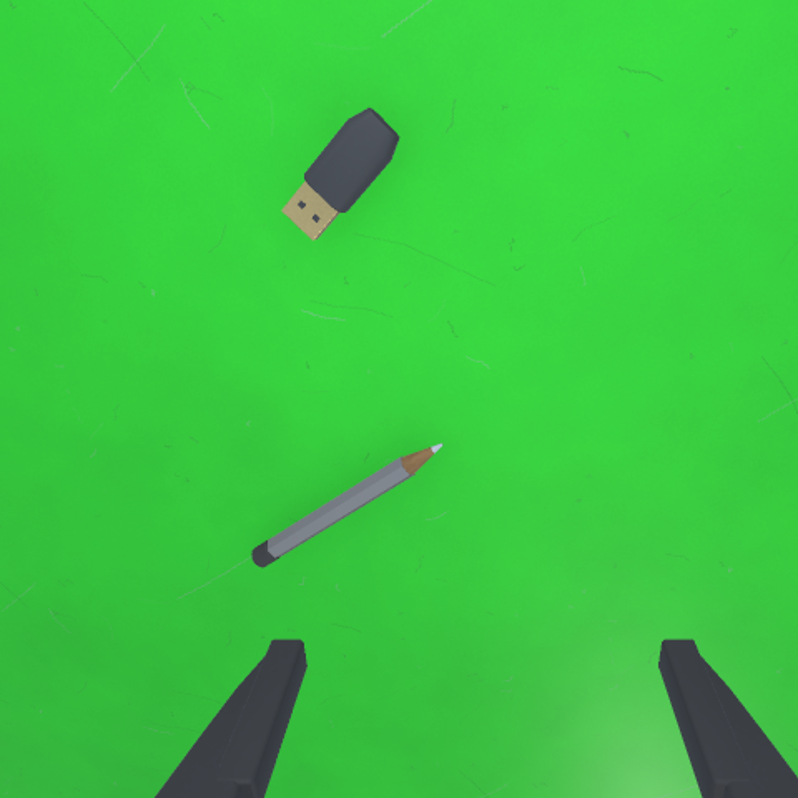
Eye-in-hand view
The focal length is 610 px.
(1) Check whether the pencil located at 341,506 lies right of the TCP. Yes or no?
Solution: No
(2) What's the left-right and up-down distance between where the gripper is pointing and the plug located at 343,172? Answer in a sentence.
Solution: Aiming the tool tip at the plug located at 343,172 without moving forward requires 38 mm to the left and 92 mm up.
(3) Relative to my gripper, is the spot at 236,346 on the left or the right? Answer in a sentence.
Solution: To grasp the spot at 236,346, the jaws have to slide left.
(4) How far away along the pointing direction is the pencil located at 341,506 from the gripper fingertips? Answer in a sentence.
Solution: Projected onto the approach axis, the distance from the fingertips to the pencil located at 341,506 comes to 81 mm.
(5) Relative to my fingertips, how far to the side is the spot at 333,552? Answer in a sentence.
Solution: The side-to-side move that centers the gripper on the spot at 333,552 is 56 mm to the left.
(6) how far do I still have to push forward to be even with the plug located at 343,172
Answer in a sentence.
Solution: The plug located at 343,172 lies ahead of the gripper tips, along the gripper axis, by 79 mm.
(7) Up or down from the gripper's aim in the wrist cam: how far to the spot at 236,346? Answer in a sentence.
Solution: The end-effector-frame vertical offset from the gripper line to the spot at 236,346 comes out to 38 mm up.
